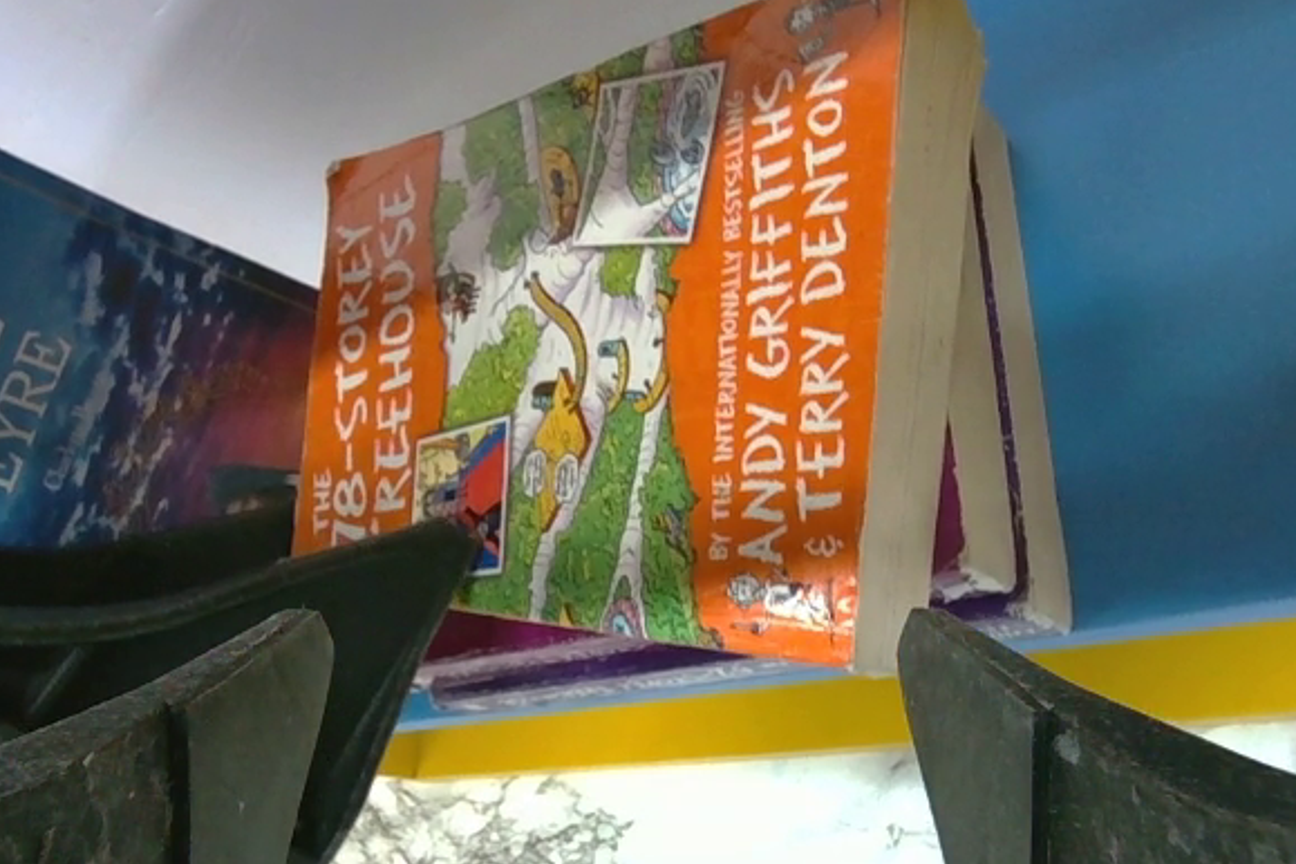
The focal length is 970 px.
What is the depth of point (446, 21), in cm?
42.3
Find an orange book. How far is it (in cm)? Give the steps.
Position in the image: (641, 271)
Edge pixels: (608, 629), (663, 38)
Size in pixels = √((663 - 608)² + (629 - 38)²) = 594 px
Physical size ≈ 12.9 cm
Distance from the camera = focal length · physical size / size in pixels = 970 · 12.9 / 594 = 21.1 cm
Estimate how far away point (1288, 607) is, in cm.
18.2
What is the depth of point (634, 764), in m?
0.455
